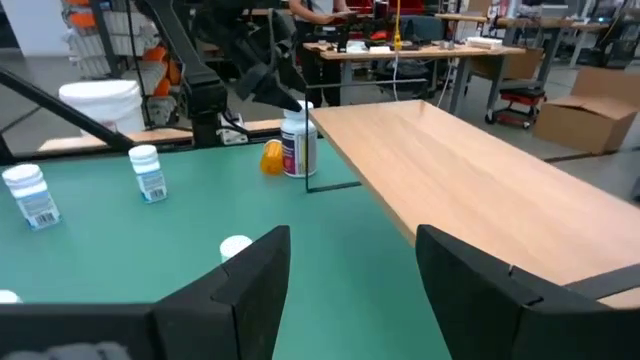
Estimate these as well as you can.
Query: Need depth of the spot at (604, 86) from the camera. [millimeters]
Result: 2917 mm
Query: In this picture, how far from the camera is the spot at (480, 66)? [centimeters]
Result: 306.2 cm
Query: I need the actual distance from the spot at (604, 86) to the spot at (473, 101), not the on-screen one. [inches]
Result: 45.0 in
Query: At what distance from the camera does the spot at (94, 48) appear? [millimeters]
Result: 2184 mm
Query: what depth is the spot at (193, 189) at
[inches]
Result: 21.9 in
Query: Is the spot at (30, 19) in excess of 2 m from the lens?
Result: yes
